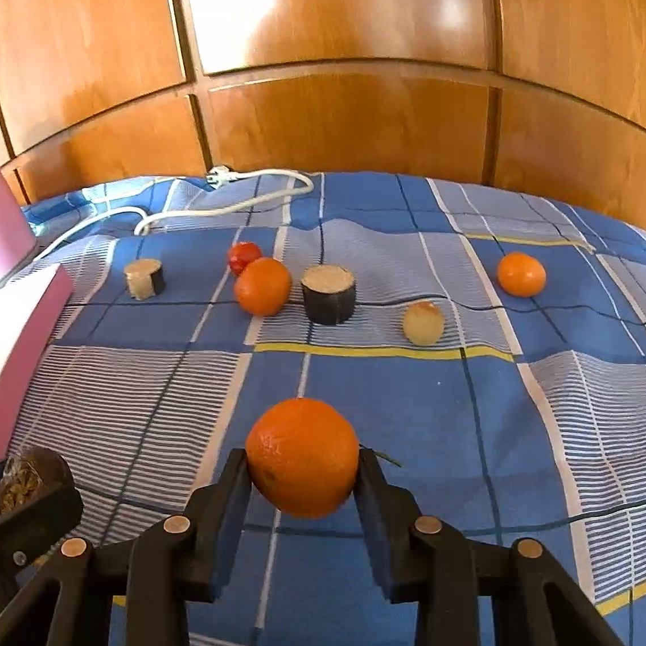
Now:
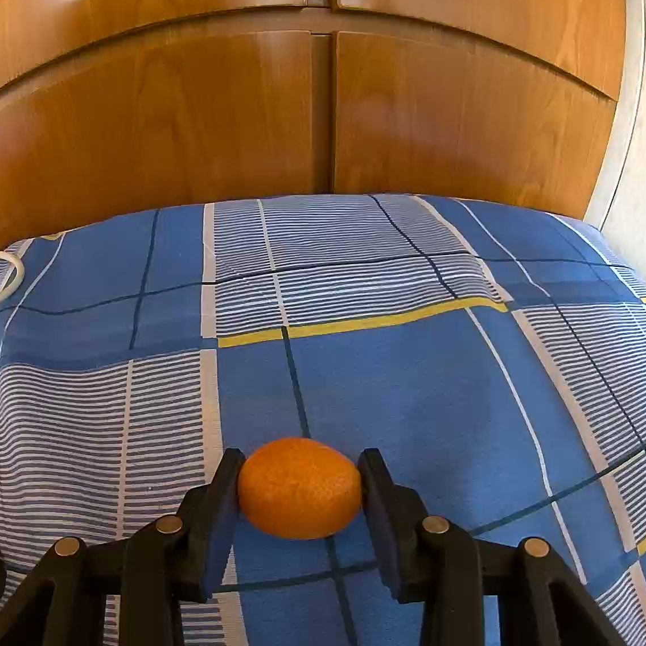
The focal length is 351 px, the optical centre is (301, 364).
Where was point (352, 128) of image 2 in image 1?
[506, 149]
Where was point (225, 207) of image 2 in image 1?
[437, 180]
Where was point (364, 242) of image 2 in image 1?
[519, 211]
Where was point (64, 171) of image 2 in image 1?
[325, 132]
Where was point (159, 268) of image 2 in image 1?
[413, 200]
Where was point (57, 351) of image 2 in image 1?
[363, 221]
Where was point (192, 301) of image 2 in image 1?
[441, 216]
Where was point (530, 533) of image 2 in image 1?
[612, 321]
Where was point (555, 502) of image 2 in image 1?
[621, 318]
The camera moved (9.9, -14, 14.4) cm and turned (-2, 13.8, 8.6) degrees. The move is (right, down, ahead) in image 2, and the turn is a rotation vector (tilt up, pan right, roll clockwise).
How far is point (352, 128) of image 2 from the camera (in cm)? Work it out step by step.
In image 1: (506, 149)
Lens distortion: too large to triangulate
Estimated depth ≈ 24.3 cm
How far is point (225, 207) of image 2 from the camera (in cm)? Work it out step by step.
In image 1: (437, 180)
Lens distortion: too large to triangulate
Estimated depth ≈ 24.0 cm
